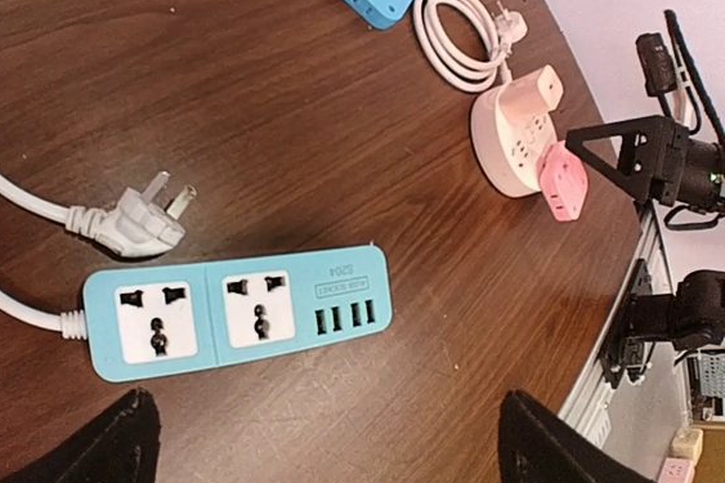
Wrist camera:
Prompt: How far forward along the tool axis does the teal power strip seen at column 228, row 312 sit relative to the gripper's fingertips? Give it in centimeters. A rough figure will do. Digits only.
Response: 9

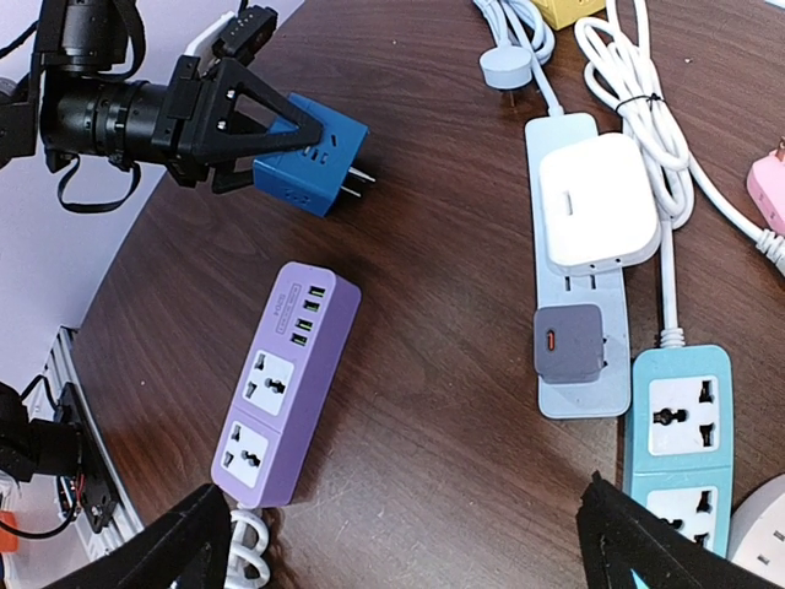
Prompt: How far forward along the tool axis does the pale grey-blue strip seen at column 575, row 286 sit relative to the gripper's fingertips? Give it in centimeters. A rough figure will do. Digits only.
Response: 11

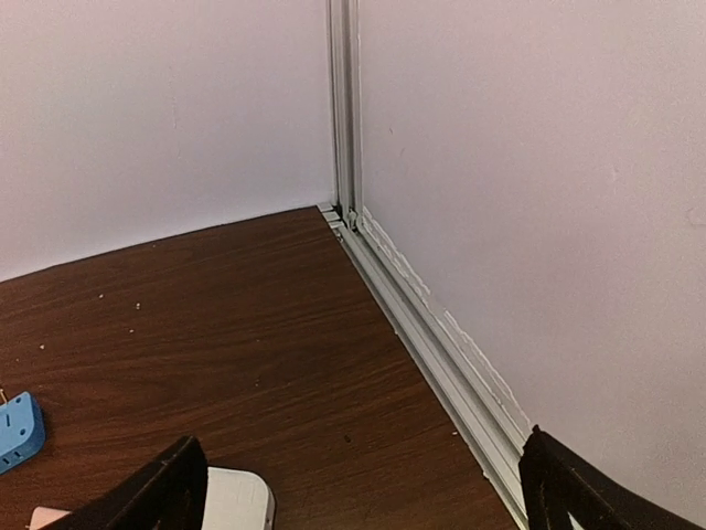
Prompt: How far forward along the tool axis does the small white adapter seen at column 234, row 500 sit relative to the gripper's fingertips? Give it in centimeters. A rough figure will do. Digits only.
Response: 4

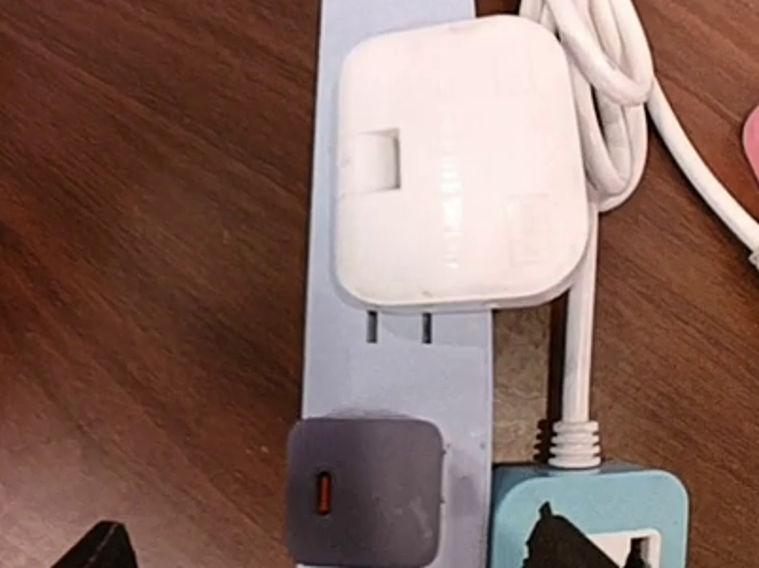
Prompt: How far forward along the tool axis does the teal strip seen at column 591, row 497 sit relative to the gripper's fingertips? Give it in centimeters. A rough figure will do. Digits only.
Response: 3

